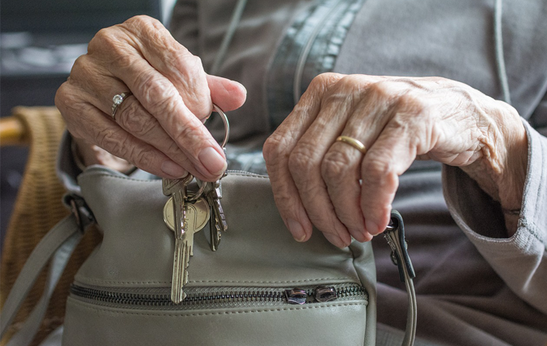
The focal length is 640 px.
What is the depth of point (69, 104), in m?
0.333
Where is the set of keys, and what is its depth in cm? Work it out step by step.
Pixel: (193, 219)
Opposite edges: (173, 302), (217, 107)
Size in pixels = sqrt((217 - 173)^2 + (302 - 107)^2) = 200 px
Real size ≈ 9.8 cm
Distance = focal length * real size / size in pixels = 640 * 9.8 / 200 = 31.4 cm
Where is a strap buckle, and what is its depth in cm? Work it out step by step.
Pixel: (399, 246)
Opposite edges: (391, 212), (404, 281)
Size in pixels = sqrt((404 - 391)^2 + (281 - 212)^2) = 70 px
Real size ≈ 3.3 cm
Distance = focal length * real size / size in pixels = 640 * 3.3 / 70 = 30.2 cm
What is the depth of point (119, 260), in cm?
32.0
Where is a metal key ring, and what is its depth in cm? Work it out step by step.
Pixel: (222, 146)
Opposite edges: (196, 199), (225, 114)
Size in pixels = sqrt((225 - 196)^2 + (199 - 114)^2) = 90 px
Real size ≈ 4.4 cm
Distance = focal length * real size / size in pixels = 640 * 4.4 / 90 = 31.3 cm
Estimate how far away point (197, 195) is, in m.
0.315
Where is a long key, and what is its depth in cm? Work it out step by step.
Pixel: (178, 229)
Opposite edges: (176, 179), (178, 303)
Size in pixels = sqrt((178 - 176)^2 + (303 - 179)^2) = 124 px
Real size ≈ 6.0 cm
Distance = focal length * real size / size in pixels = 640 * 6.0 / 124 = 31.0 cm
